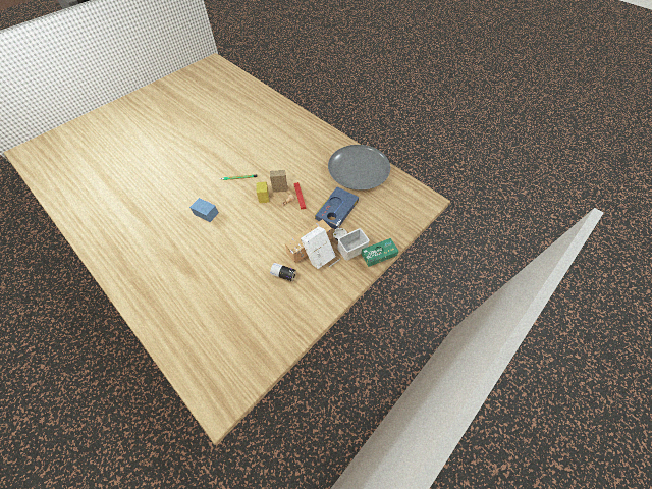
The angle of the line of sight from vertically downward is 31°.
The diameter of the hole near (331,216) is 2.8 cm.
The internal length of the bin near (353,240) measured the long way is 6.7 cm.
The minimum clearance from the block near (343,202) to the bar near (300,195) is 4.4 cm.
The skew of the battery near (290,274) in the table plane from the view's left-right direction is 20°.
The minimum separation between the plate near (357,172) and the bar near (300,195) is 10.2 cm.
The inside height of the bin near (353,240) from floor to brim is 4.3 cm.
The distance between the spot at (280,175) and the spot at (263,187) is 6.3 cm.
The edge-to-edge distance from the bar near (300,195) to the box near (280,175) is 2.1 cm.
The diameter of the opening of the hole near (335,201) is 3.8 cm.
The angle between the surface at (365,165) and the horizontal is 0°.
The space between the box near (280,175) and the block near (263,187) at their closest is 1.3 cm.
